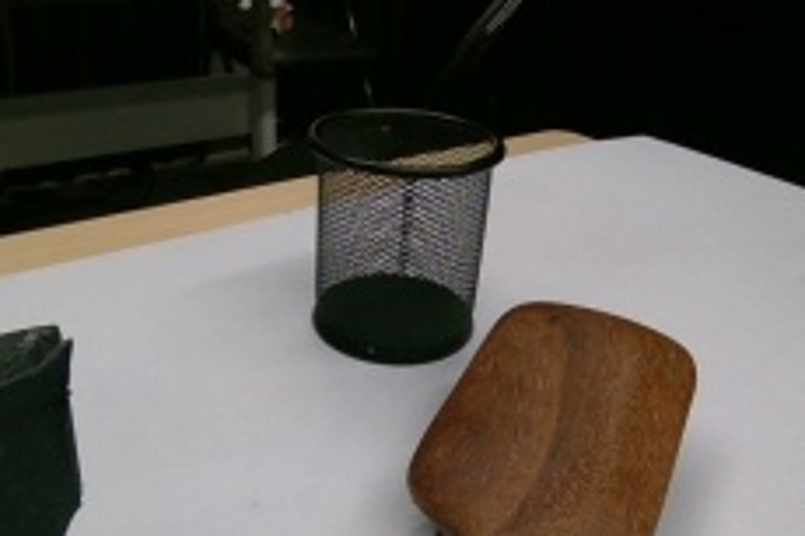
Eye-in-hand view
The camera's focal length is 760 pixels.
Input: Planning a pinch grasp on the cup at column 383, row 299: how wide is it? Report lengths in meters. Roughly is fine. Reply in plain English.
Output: For the cup at column 383, row 299, the width is 0.07 m.
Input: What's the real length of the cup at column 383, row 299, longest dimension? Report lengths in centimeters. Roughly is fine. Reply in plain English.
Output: The estimated length of the cup at column 383, row 299 is 13 cm.
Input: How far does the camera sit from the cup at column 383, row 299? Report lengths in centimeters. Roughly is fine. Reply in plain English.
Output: The range from the camera to the cup at column 383, row 299 is 35 cm.
